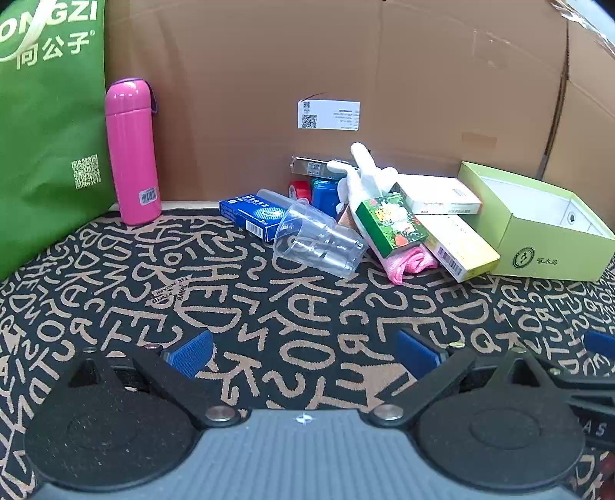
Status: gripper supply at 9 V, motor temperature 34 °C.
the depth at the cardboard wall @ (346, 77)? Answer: Estimated at 0.304 metres.
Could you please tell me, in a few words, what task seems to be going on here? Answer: Picking up items from a pile
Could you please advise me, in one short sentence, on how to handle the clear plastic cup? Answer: Grip it gently so that its thin sides aren't crushed.
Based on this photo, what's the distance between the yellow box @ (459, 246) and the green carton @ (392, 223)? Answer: I get 0.077 metres.
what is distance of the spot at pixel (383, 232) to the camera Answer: The depth is 0.273 metres.
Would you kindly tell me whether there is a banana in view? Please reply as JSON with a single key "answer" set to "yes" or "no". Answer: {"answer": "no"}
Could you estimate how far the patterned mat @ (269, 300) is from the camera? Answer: It's 0.251 metres away.
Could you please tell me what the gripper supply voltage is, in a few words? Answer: It is 9 V
